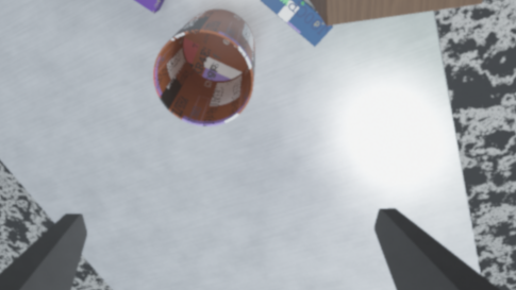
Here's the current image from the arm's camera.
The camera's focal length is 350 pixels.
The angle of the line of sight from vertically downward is 31 degrees.
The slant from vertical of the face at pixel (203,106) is 1 degree.
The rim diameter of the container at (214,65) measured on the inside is 10.3 centimetres.
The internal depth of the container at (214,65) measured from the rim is 13.3 centimetres.
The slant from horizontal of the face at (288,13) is 0 degrees.
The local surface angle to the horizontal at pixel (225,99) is 89 degrees.
